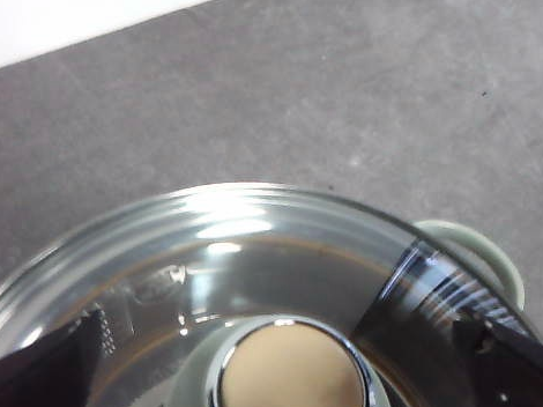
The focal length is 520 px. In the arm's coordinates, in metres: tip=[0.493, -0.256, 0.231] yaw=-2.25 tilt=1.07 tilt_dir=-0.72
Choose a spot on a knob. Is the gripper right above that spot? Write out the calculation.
Knob: at (294, 397)
Spot straight below the gripper: (273, 363)
Offset right in the image ≈ 0.005 m
Offset up in the image ≈ -0.010 m
Image right, in the arm's axes = (cos(yaw), sin(yaw)) = (cos(-2.25), sin(-2.25)) = (-0.628, -0.778)
Image up, in the arm's axes = (-sin(yaw), cos(yaw)) = (0.778, -0.628)
Move = offset right * image right + offset up * image up = 0.005 * (-0.628, -0.778) + (-0.010) * (0.778, -0.628) = (-0.011, 0.002) m
Target = tip + move = (0.493, -0.256) + (-0.011, 0.002) = (0.482, -0.254) m
Length of the move = sqrt((-0.011)^2 + 0.002^2) = 0.011 m
Lined up (within 0.02 m)? 0.011 < 0.02, so yes
